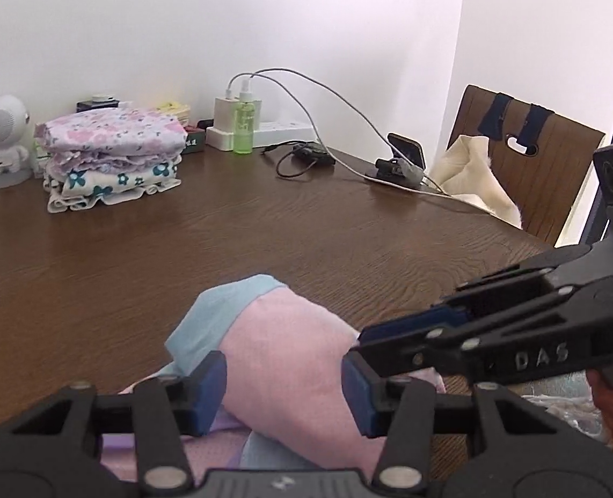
Of the two, point (60, 375) and the phone at (407, 148), the farther is the phone at (407, 148).
The chair at (526, 163) is at a depth of thirty-four inches.
When the green bottle at (245, 125) and the brown table at (16, 297) are compared by camera distance, the farther is the green bottle.
In camera coordinates, point (79, 144) has a depth of fourteen inches.
Looking through the camera, point (507, 332) is about five inches away.
As far as I can tell, point (290, 205) is nineteen inches from the camera.
Point (503, 242) has a depth from the camera of nineteen inches.
The scene depth at point (85, 103) is twenty-one inches.
